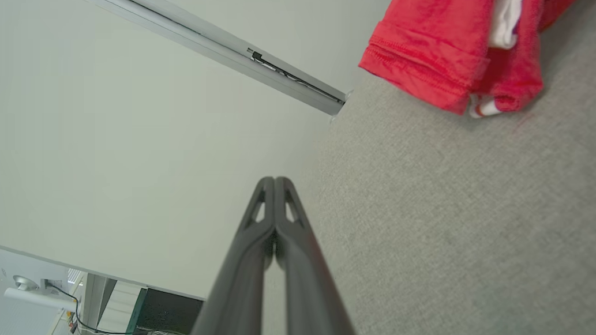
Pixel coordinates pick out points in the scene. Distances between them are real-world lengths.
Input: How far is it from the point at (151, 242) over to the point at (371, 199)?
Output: 96.0 centimeters
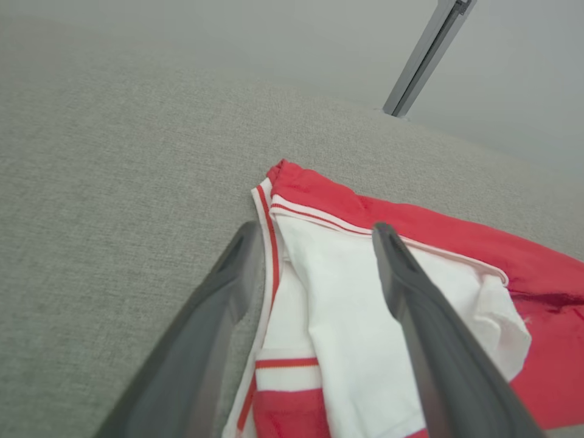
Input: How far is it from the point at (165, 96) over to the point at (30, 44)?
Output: 14.8 centimeters
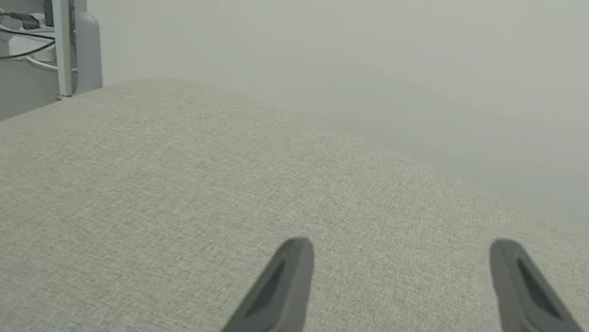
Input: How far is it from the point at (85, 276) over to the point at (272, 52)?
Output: 61.5 centimeters
